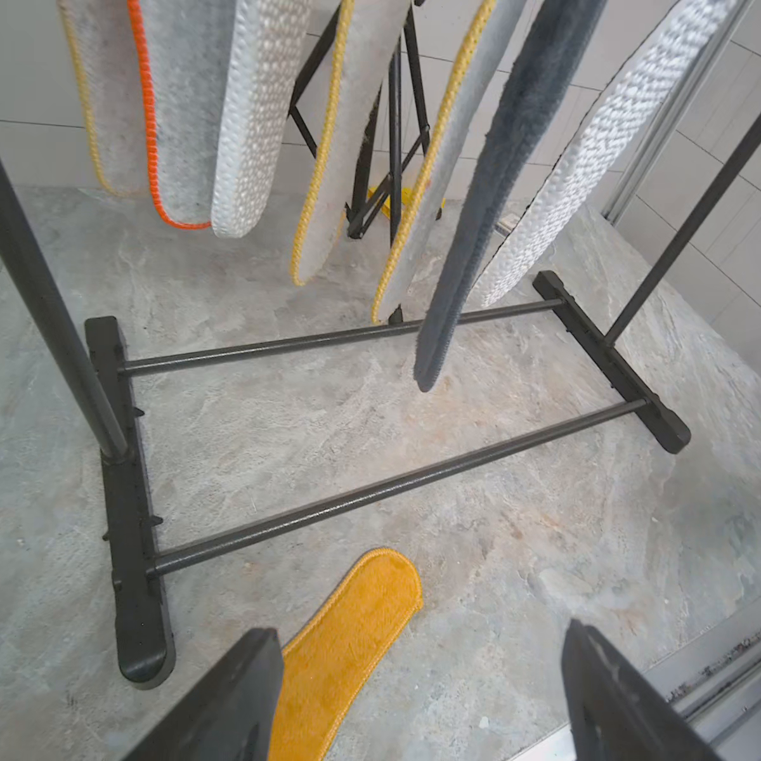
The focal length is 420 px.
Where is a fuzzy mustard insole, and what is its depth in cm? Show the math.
Location: (333, 654)
Edge pixels: (299, 633), (367, 678)
Size in the image = √((367 − 299)² + (678 − 633)²) = 82 px
True size ≈ 5.7 cm
Depth = focal length × true size ÷ size in the image = 420 × 5.7 ÷ 82 = 29.2 cm
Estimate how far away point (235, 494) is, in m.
0.356
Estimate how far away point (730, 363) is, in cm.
69.2
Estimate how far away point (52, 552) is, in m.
0.300
